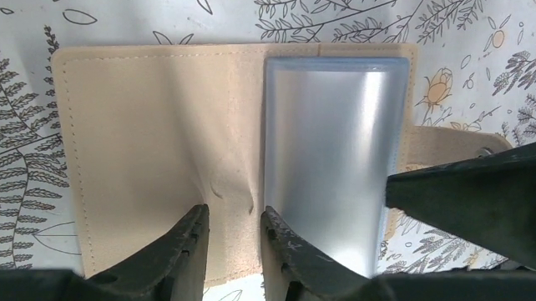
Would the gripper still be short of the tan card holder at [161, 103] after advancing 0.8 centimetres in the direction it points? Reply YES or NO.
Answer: YES
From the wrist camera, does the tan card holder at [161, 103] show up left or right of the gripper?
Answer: left
